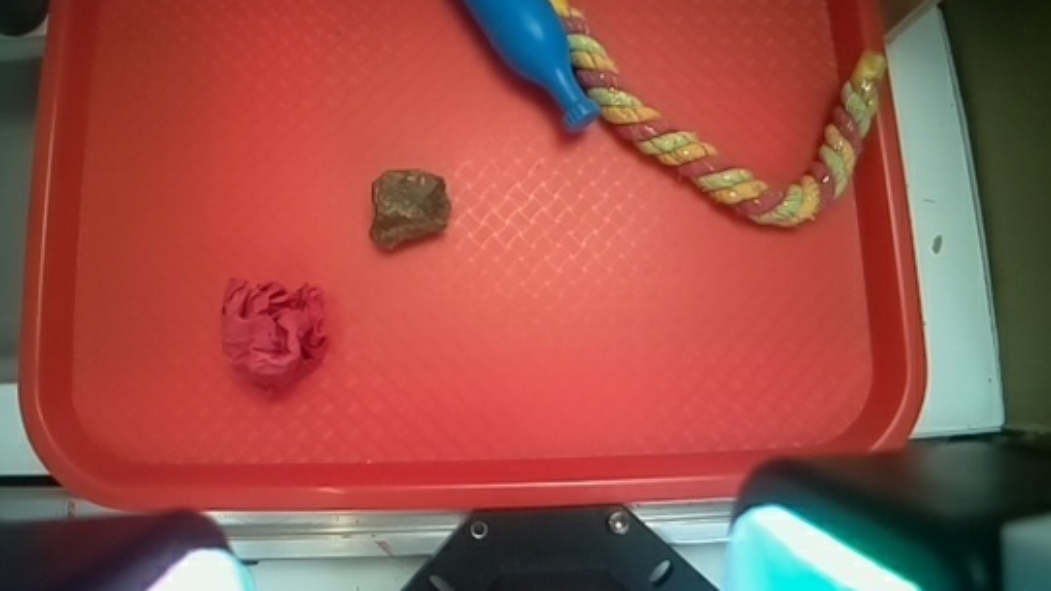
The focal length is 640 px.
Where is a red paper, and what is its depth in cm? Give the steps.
Position in the image: (273, 330)
Opposite edges: (274, 281), (274, 390)
Apparent size = 390 - 281 = 109 px
Real size ≈ 4.6 cm
Distance = focal length · real size / apparent size = 640 · 4.6 / 109 = 27.0 cm
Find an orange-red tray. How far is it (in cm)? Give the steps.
Position in the image: (684, 347)
Opposite edges: (31, 193), (904, 193)
Apparent size = 904 - 31 = 873 px
Real size ≈ 40.8 cm
Distance = focal length · real size / apparent size = 640 · 40.8 / 873 = 29.9 cm
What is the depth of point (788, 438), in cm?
29.2
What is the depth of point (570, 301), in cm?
29.6
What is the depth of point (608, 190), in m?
0.300
